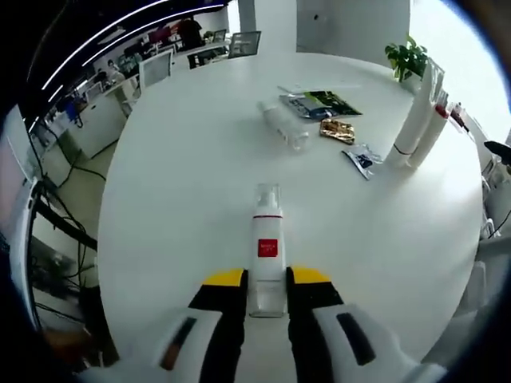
required jaw opening for the white pump bottle near (267, 259) - 23 millimeters
the white tabletop near (175, 176) z-depth - 221 millimeters
camera depth of the white pump bottle near (267, 259) - 112 millimeters
